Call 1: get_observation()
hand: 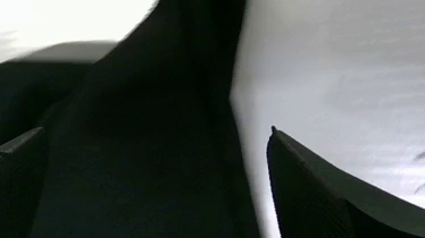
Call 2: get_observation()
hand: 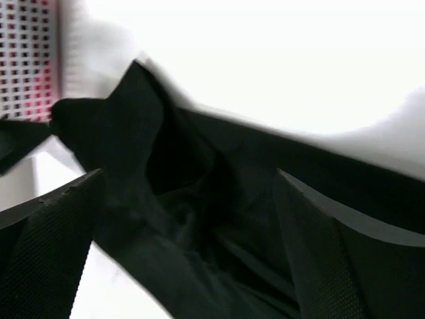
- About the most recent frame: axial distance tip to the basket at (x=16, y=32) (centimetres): 24
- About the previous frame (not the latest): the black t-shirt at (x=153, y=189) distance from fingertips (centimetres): 6
